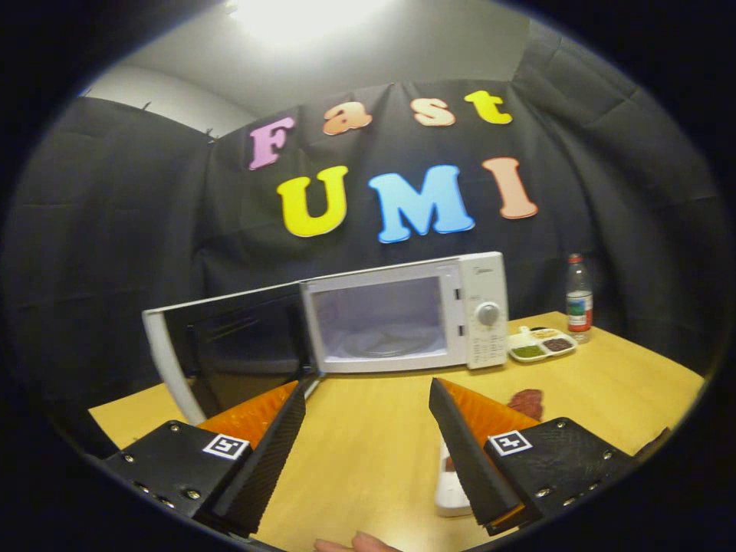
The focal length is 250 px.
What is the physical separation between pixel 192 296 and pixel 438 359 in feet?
3.439

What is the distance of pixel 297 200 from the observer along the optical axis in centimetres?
96.3

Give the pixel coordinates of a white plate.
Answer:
[450,490]

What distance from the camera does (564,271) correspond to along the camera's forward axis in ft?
2.369

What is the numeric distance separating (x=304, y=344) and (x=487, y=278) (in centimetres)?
37.1

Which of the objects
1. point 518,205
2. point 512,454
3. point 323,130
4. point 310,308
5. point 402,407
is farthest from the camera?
point 323,130

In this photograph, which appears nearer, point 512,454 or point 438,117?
point 512,454

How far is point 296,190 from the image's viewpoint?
0.968 metres

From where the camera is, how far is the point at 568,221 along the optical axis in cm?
72.0

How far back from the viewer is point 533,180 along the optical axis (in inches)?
30.11

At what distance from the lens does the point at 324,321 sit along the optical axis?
51.7 cm

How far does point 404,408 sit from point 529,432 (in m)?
0.321

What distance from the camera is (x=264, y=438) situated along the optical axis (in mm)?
72

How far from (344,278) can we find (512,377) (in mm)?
371

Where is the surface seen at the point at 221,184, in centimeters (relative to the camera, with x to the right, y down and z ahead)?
(-74.1, -54.5, 104.5)

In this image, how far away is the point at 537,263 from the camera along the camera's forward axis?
75.4 cm

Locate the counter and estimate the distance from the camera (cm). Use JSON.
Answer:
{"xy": [369, 460], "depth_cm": 22.1}

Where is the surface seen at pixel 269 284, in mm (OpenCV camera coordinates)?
(-404, 39, 976)

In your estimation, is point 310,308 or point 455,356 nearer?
point 455,356
